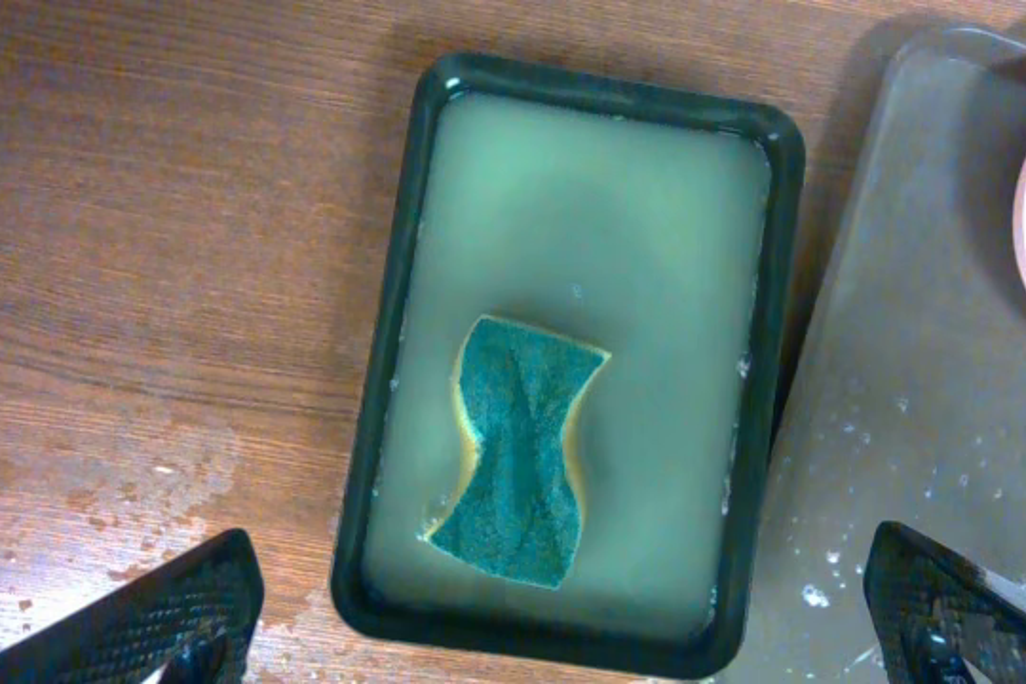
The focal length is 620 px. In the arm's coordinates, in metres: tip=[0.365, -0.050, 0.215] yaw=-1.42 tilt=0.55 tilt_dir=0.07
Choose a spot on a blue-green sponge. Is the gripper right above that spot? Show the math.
Blue-green sponge: pixel (519, 453)
Spot straight below the gripper: (543, 455)
Gap right in the picture ≈ -0.011 m
Gap up in the picture ≈ 0.002 m
Picture right, in the arm's axes = (cos(yaw), sin(yaw)) = (cos(-1.42), sin(-1.42)) = (0.150, -0.989)
Picture up, in the arm's axes = (-sin(yaw), cos(yaw)) = (0.989, 0.150)
Move = gap right * picture right + gap up * picture up = -0.011 * (0.150, -0.989) + 0.002 * (0.989, 0.150) = (0.000, 0.011) m
New position = tip + move = (0.365, -0.050) + (0.000, 0.011) = (0.365, -0.039) m
Distance to move = sqrt(0.000^2 + 0.011^2) = 0.011 m
Lined up (within 0.02 m)? 0.011 < 0.02, so yes
